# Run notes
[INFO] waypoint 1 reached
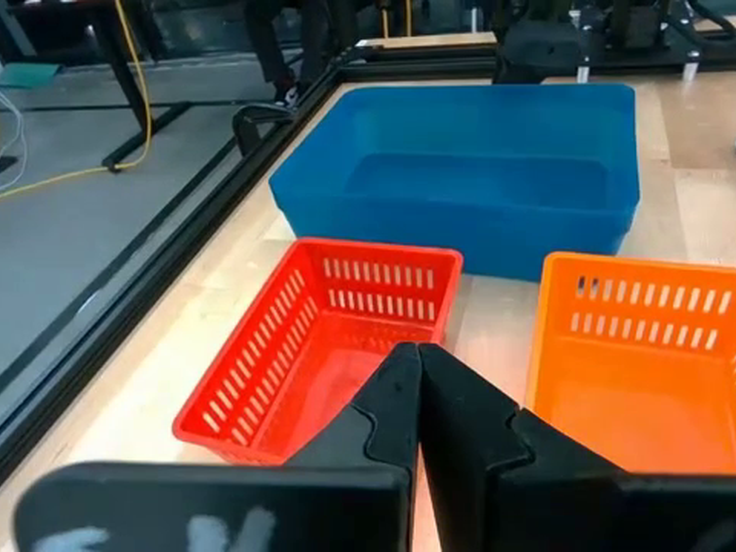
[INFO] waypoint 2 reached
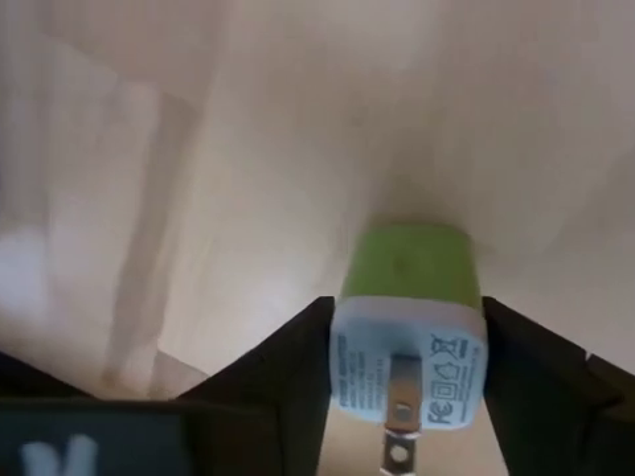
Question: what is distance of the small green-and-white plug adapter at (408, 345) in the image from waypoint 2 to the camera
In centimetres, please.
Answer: About 8.0 centimetres.

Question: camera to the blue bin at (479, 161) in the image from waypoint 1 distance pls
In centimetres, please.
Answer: About 47.8 centimetres.

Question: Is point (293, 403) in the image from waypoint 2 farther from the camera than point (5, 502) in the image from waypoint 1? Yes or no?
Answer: No.

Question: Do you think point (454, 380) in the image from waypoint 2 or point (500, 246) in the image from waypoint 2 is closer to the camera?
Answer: Point (454, 380) in the image from waypoint 2.

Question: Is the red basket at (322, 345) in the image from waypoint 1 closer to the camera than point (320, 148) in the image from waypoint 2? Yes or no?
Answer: No.

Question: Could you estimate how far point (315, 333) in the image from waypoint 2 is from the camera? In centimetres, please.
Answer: About 8.2 centimetres.

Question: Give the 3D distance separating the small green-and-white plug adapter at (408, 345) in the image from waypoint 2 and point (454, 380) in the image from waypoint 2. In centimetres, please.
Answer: About 1.2 centimetres.

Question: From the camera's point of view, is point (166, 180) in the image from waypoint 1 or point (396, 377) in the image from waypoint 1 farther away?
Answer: Point (166, 180) in the image from waypoint 1.

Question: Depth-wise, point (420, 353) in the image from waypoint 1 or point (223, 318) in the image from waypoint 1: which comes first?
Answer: Point (420, 353) in the image from waypoint 1.

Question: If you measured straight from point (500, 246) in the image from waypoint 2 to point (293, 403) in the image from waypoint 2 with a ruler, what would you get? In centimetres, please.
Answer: About 6.5 centimetres.

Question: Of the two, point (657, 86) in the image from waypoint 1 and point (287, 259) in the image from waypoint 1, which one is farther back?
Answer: Point (657, 86) in the image from waypoint 1.

